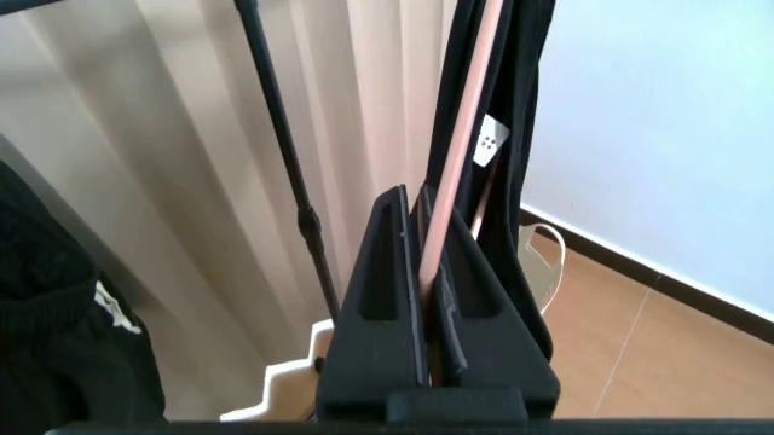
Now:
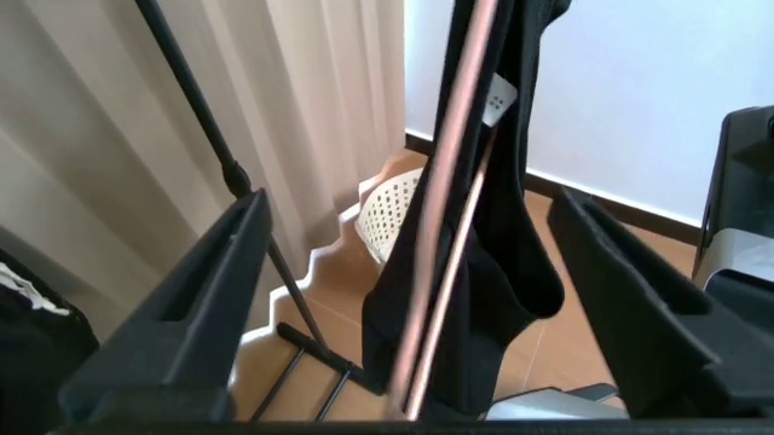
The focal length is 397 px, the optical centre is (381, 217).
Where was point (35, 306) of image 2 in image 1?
[116, 323]
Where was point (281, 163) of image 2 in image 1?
[343, 202]
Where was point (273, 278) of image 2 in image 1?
[321, 311]
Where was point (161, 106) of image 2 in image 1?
[247, 142]
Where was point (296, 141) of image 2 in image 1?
[362, 183]
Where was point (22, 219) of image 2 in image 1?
[115, 235]
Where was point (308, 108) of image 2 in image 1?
[378, 153]
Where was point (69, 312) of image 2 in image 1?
[140, 330]
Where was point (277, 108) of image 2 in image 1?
[349, 151]
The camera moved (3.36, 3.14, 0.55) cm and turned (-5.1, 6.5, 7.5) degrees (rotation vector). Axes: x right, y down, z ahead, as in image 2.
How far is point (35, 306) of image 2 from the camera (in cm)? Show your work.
In image 1: (116, 323)
Lens distortion: small
Corrected for the turn = (116, 323) rotated by (5.1, -6.5, -7.5) degrees = (69, 332)
Shift in x = 69 - 35 = 34 px
Pixels from centre = 69 - 381 = -312 px
Depth = (focal length * move right - pixels from centre * move ahead) / shift = (397 * 3.36 - (-312) * 0.55) / 34 = (1333.92 - (-171.6)) / 34 = 1505.52 / 34 = 44.3 cm
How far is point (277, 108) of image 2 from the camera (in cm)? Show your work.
In image 1: (349, 151)
Lens distortion: small
Corrected for the turn = (349, 151) rotated by (5.1, -6.5, -7.5) degrees = (291, 121)
Shift in x = 291 - 277 = 14 px
Pixels from centre = 291 - 381 = -90 px
Depth = (focal length * move right - pixels from centre * move ahead) / shift = (397 * 3.36 - (-90) * 0.55) / 14 = (1333.92 - (-49.5)) / 14 = 1383.42 / 14 = 98.8 cm
